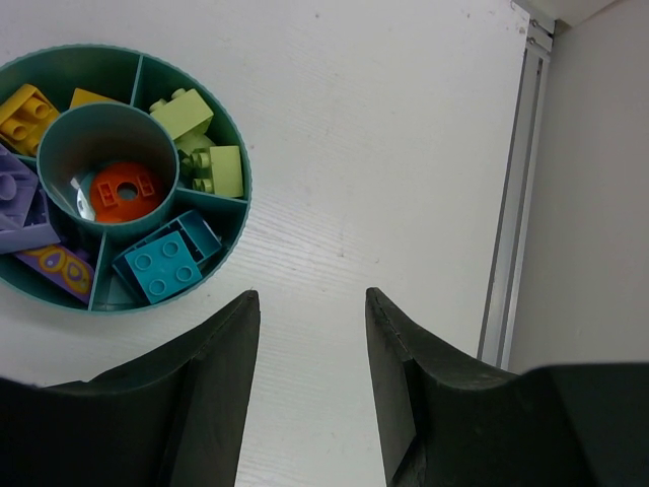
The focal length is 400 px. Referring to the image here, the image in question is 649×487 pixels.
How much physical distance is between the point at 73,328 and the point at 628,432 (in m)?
0.322

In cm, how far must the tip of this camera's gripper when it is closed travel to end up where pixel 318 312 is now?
20.8

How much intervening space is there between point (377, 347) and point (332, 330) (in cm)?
24.6

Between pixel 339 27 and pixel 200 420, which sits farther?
pixel 339 27

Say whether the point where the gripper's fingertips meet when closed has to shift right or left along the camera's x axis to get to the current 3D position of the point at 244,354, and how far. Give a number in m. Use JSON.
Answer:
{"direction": "left", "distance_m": 0.020}

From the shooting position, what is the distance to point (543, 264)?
48.0 centimetres

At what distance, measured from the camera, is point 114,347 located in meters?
0.288

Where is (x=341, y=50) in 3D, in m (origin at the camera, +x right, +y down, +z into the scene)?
(0.014, -0.193, 0.393)

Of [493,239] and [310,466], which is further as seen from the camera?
[493,239]

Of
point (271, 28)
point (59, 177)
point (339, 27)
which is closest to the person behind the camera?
point (59, 177)

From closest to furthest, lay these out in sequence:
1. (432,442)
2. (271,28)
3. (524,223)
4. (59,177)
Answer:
(432,442)
(59,177)
(271,28)
(524,223)

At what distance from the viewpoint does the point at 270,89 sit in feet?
1.175

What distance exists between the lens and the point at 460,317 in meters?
0.415

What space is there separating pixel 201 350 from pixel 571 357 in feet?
1.467

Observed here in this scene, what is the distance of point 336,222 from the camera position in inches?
14.56

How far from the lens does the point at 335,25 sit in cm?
39.3

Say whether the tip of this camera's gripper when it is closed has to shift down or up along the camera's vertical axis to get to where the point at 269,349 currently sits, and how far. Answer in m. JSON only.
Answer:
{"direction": "down", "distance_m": 0.066}

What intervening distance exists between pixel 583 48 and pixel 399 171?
0.359m

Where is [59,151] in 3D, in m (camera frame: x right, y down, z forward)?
(-0.136, -0.048, 0.201)

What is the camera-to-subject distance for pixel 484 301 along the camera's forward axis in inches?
16.96

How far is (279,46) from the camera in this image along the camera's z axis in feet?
1.201

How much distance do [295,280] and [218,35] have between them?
0.731 feet

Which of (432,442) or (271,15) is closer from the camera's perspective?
(432,442)

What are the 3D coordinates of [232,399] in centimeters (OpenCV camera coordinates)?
(-2.5, 4.1, 10.8)

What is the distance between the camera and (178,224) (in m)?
0.246

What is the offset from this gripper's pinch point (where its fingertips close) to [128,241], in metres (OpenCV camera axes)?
(-0.109, -0.022, 0.080)

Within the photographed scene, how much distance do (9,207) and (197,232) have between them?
0.316 ft
